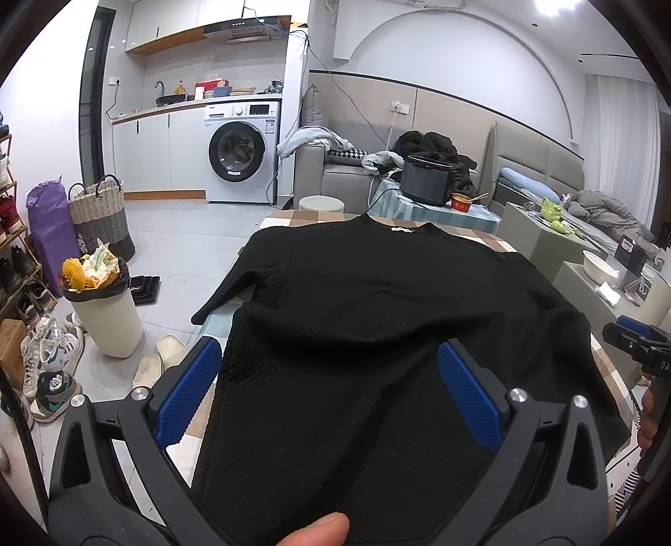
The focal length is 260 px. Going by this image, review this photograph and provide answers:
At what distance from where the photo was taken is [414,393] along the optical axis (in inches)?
10.88

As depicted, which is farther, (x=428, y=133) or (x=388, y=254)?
(x=428, y=133)

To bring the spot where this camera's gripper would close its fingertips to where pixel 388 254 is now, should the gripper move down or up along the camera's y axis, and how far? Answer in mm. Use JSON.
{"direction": "up", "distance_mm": 67}

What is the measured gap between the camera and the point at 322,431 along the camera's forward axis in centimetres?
23.5

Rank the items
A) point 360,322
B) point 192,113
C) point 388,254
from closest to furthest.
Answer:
point 360,322
point 388,254
point 192,113

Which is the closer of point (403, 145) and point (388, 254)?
point (388, 254)

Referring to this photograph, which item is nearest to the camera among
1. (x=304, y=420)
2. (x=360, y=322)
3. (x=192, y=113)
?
(x=304, y=420)

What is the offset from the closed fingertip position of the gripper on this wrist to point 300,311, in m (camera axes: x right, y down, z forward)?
(-0.036, 0.030, 0.263)

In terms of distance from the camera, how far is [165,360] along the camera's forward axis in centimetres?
78.9

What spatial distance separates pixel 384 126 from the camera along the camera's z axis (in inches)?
90.06

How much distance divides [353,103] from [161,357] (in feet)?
8.54

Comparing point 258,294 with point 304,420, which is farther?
point 258,294

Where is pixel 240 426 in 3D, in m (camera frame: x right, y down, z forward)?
(-0.089, 0.165, 0.227)

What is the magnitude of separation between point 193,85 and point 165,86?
1.454 feet

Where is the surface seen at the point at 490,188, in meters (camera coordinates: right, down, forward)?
(1.900, -0.917, 2.442)

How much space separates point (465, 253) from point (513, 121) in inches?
112.04

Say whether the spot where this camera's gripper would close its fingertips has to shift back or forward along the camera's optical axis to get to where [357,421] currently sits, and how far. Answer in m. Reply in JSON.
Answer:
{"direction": "forward", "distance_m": 0.116}

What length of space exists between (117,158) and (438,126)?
3.68m

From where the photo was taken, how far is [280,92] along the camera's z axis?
211.1 centimetres

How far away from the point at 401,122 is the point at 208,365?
2.76m

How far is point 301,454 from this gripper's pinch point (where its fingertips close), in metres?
0.17

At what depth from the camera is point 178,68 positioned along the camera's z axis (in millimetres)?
2062

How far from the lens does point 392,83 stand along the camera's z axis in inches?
81.61

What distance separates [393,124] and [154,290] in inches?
98.22

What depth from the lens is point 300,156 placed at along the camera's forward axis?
192.7cm

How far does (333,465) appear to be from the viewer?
0.20 meters

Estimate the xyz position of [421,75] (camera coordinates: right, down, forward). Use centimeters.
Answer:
(100.2, -199.7, 200.4)
